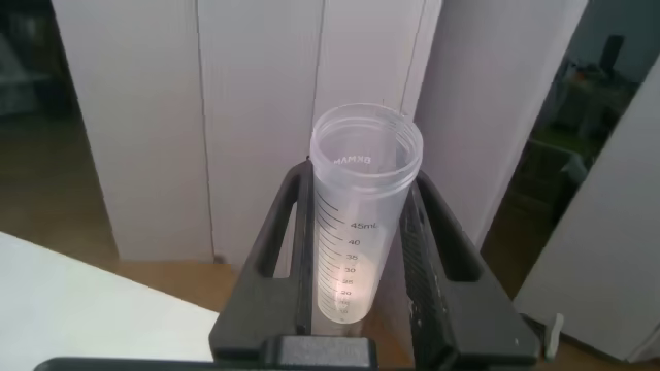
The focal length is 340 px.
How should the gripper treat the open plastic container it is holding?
Squeeze gently and keep it upright

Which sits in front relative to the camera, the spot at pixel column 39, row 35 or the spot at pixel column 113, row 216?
The spot at pixel column 113, row 216

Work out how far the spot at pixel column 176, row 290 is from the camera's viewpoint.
1.37 m

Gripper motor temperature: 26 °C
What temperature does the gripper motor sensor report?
26 °C

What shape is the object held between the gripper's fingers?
It is a long, hollow cylinder with a round open top.

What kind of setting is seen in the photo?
Indoors, with pale wall panels and a brown floor

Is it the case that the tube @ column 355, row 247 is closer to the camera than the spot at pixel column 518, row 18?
Yes

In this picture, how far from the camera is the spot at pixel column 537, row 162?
2.21 m

